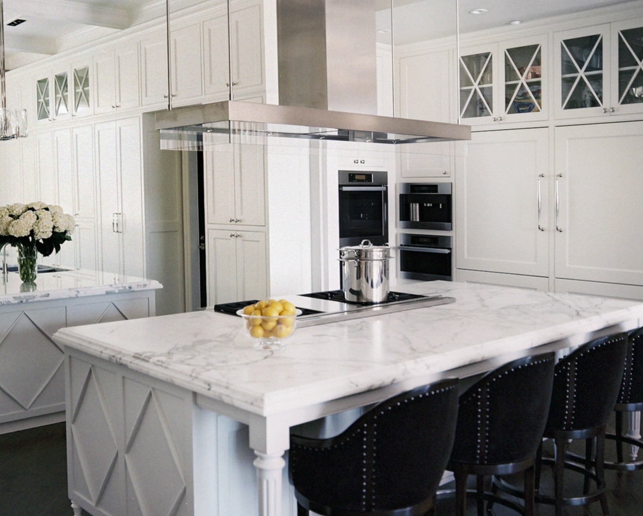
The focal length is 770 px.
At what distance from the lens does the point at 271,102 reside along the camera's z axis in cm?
510

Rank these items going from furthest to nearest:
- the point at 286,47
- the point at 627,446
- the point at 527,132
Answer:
the point at 527,132 > the point at 627,446 > the point at 286,47

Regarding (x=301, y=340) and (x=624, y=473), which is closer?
(x=301, y=340)

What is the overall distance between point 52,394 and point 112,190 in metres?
2.56

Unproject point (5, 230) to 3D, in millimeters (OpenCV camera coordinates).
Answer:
(-1958, -171, 4674)

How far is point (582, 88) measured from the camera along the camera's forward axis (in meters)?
5.16

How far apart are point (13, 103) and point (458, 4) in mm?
5431

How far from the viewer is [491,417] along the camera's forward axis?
2648 millimetres

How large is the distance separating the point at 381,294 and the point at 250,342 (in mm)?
1009

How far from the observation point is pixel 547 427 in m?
3.07

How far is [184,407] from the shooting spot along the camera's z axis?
2.44 meters

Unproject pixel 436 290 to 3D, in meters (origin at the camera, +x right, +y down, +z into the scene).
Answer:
(0.62, 0.18, 4.22)

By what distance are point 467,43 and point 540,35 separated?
58cm

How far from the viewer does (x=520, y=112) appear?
5.47 m

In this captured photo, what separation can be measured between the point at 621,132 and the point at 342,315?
8.78 ft

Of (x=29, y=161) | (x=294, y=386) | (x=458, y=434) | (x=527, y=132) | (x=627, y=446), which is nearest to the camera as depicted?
(x=294, y=386)

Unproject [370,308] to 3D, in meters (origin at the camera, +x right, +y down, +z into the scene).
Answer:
(0.22, 0.23, 3.48)

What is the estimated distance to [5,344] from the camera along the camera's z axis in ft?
14.0

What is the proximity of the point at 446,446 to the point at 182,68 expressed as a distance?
4095 mm

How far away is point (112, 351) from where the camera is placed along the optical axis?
2702 millimetres

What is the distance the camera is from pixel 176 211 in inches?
257

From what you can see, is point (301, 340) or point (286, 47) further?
point (286, 47)

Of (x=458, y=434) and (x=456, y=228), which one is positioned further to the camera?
(x=456, y=228)
